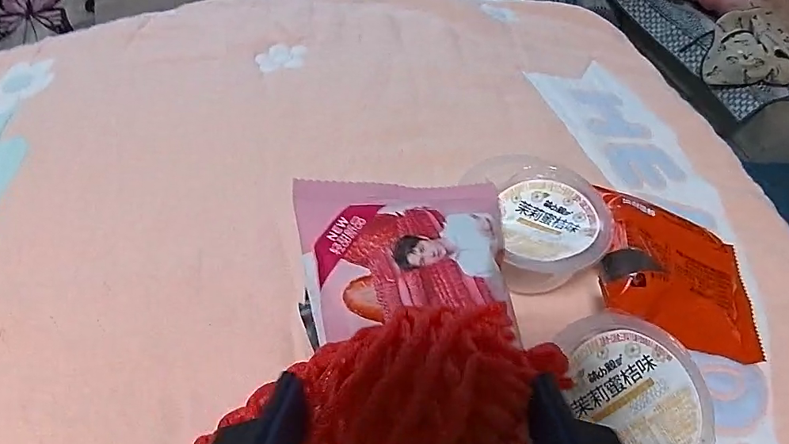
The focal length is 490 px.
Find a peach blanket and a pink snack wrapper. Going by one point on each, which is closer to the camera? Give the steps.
Peach blanket: at (90, 282), depth ≈ 19.4 cm
Pink snack wrapper: at (381, 250), depth ≈ 15.4 cm
Depths: 15.4 < 19.4
Closer: pink snack wrapper
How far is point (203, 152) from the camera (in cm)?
25.7
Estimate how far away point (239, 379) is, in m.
0.17
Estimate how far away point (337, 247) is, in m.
0.15
